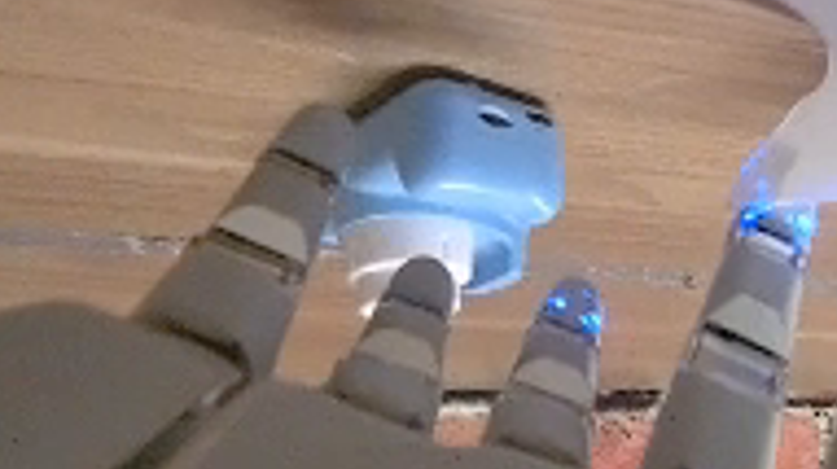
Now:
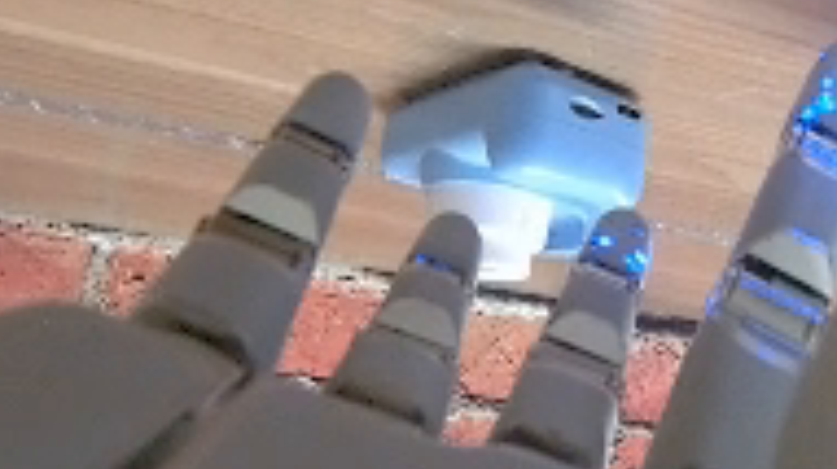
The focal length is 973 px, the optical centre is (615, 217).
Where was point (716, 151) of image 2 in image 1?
[634, 164]
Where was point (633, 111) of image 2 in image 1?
[544, 120]
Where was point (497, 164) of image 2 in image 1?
[412, 187]
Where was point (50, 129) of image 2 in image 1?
out of view
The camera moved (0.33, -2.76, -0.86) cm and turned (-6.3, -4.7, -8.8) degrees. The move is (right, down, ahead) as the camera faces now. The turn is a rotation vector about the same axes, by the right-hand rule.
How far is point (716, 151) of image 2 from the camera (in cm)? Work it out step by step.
Same point in image 1: (634, 164)
Lens distortion: small
With the camera's turn undone = (634, 164) rotated by (6.3, 4.7, 8.8) degrees = (731, 65)
Disparity in y = 65 - 151 = -86 px
Pixels from centre = 65 - 217 = -152 px
Depth = (focal length * move down - pixels from centre * move ahead) / disparity = (973 * (-2.76) - (-152) * (-0.86)) / (-86) = (-2685.48 - 130.72) / (-86) = -2816.2 / (-86) = 32.7 cm
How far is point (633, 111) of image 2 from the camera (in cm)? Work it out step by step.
Same point in image 1: (544, 120)
Lens distortion: small
With the camera's turn undone = (544, 120) rotated by (6.3, 4.7, 8.8) degrees = (647, 7)
Disparity in y = 7 - 111 = -104 px
Pixels from centre = 7 - 217 = -210 px
Depth = (focal length * move down - pixels from centre * move ahead) / disparity = (973 * (-2.76) - (-210) * (-0.86)) / (-104) = (-2685.48 - 180.6) / (-104) = -2866.08 / (-104) = 27.6 cm
